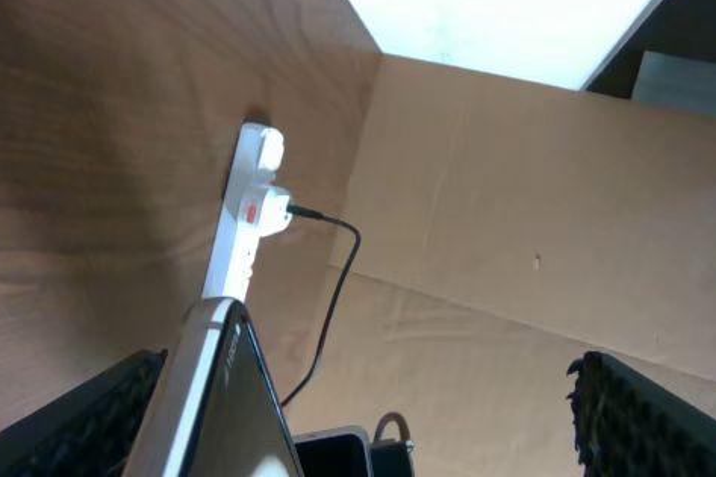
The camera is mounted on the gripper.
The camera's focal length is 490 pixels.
If the camera's far clipping plane were pulled steadily inward, which of the white adapter at <255, 217> or the phone at <214, 432> would get clipped first?
The white adapter.
Plotting raw top-origin pixel (x, y) centers on a standard y-up chart, which point sits nearer the chart's top, the white adapter at <255, 217> or the phone at <214, 432>?
The phone.
In a Cartesian frame with y pointing up over the image, would subtracting the y of the white adapter at <255, 217> from the y of the phone at <214, 432> give a positive or negative number?
Negative.
Which edge of the image, right or left, is the white adapter at <255, 217> closer to than the gripper is?
Left.
